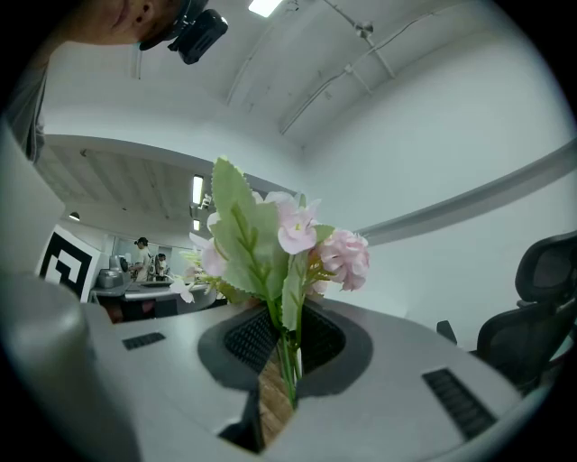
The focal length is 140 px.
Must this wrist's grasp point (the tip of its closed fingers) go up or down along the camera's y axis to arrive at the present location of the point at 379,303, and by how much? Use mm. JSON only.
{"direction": "down", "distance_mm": 616}

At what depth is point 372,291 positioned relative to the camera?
42.56 inches

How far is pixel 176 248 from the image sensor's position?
4392 mm

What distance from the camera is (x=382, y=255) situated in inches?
42.77

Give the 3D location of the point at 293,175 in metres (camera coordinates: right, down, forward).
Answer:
(0.056, -0.745, 1.817)

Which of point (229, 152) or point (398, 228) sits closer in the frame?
point (398, 228)

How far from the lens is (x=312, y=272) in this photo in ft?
0.34

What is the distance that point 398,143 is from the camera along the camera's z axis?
0.93 m

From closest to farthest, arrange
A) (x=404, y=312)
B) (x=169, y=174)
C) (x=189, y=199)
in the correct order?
(x=404, y=312) → (x=169, y=174) → (x=189, y=199)

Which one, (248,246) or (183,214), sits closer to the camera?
(248,246)

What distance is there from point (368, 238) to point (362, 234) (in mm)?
76

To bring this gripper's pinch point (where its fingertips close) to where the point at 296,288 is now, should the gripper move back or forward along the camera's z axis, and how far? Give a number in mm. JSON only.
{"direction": "back", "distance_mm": 19}

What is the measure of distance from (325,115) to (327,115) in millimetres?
40

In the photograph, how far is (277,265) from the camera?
3.53 inches

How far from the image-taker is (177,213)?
401.3 cm

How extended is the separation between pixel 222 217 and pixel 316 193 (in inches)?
68.68

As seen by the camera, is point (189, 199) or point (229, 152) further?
point (189, 199)

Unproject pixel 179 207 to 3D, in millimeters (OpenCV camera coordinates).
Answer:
(-3562, -687, 3707)

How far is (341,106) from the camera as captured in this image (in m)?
1.44

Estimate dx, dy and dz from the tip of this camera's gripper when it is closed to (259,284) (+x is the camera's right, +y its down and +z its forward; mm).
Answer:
(-14, -15, -18)

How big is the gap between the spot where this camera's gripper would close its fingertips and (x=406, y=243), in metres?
1.29

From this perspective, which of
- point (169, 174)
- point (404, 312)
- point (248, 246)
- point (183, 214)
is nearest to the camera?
point (248, 246)

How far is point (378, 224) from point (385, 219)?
7.9cm

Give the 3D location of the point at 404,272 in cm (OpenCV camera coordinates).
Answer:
(94.9, 36.2, 90.0)

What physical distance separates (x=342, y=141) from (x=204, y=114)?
5.714ft

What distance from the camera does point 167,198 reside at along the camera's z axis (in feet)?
10.45

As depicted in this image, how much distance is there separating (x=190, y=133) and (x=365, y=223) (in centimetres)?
196.6
